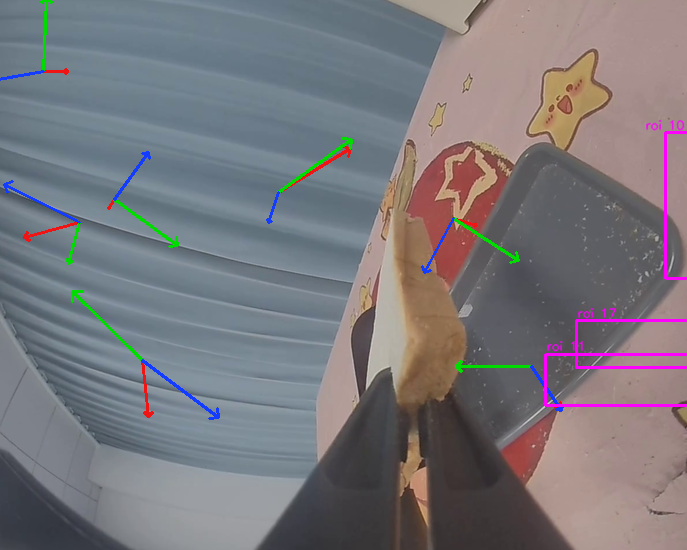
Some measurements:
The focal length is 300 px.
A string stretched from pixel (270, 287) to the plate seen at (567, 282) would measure 1188 millimetres.
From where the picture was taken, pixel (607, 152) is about 93 millimetres away.
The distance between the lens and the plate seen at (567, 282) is 109 millimetres.
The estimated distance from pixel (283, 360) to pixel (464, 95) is 1569 millimetres.
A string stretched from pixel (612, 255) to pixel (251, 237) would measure 1114 millimetres.
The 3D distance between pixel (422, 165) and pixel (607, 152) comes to 242 millimetres.
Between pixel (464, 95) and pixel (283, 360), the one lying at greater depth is pixel (283, 360).
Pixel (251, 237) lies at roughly 1102 millimetres from the camera.
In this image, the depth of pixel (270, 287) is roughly 1232 millimetres.
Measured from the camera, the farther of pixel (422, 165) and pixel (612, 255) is pixel (422, 165).
